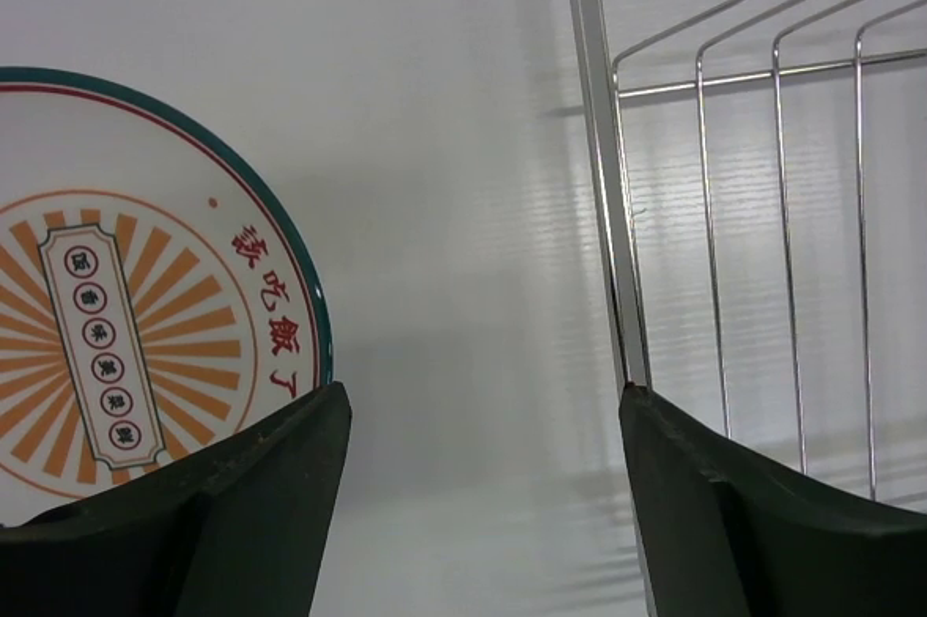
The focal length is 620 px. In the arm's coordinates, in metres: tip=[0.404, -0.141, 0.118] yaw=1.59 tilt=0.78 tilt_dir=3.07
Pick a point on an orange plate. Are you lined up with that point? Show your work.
Orange plate: at (126, 354)
Spot straight below the gripper: (468, 343)
Offset right in the picture ≈ -0.135 m
Offset up in the picture ≈ -0.002 m
Picture right, in the arm's axes = (cos(yaw), sin(yaw)) = (cos(1.59), sin(1.59)) = (-0.019, 1.000)
Picture up, in the arm's axes = (-sin(yaw), cos(yaw)) = (-1.000, -0.019)
Move = offset right · picture right + offset up · picture up = -0.135 · (-0.019, 1.000) + (-0.002) · (-1.000, -0.019) = (0.005, -0.135) m
New position = tip + move = (0.404, -0.141) + (0.005, -0.135) = (0.409, -0.276) m
Length of the move = √(0.005² + (-0.135)²) = 0.135 m
Lined up (within 0.02 m)? 0.135 ≥ 0.02, so no
